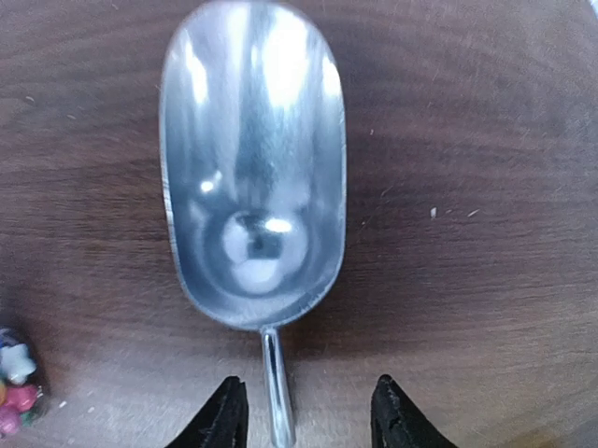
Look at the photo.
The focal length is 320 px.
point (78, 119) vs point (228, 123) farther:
Point (78, 119)
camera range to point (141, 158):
14 centimeters
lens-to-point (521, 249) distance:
15 centimeters
